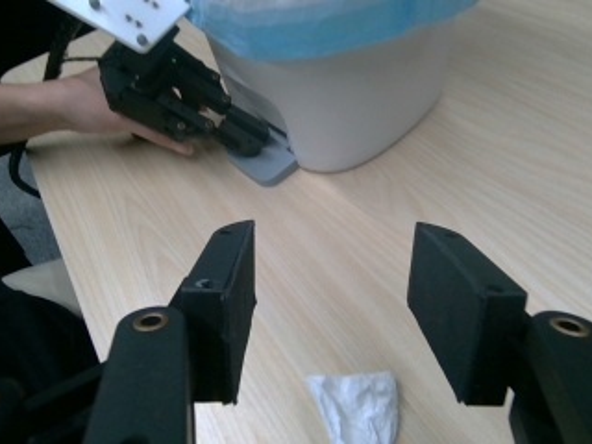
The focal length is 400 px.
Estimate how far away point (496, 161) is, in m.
0.320
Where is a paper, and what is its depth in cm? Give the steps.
Location: (356, 398)
Endpoints: (320, 411), (396, 407)
Size in pixels = √((396 − 320)² + (411 − 407)²) = 76 px
Real size ≈ 4.2 cm
Depth = focal length × real size ÷ size in pixels = 400 × 4.2 ÷ 76 = 22.1 cm
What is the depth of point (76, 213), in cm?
36.6
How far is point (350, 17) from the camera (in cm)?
20.8
